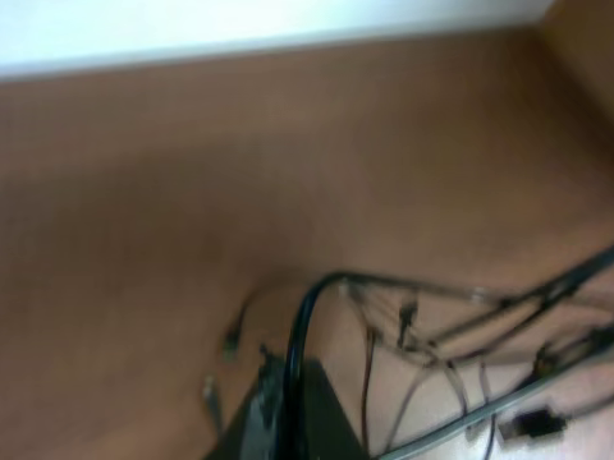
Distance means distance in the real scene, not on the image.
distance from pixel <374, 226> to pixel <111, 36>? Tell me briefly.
My estimate is 400 millimetres.
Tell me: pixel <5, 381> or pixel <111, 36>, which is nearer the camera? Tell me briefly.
It looks like pixel <5, 381> is nearer.
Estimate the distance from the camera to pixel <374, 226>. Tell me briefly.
About 532 millimetres.
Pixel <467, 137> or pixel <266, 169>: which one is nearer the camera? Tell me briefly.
Pixel <266, 169> is closer.
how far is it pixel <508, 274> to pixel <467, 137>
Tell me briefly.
228 millimetres
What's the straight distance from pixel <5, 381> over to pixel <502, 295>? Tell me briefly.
550 millimetres
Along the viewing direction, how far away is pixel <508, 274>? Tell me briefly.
Approximately 559 millimetres.
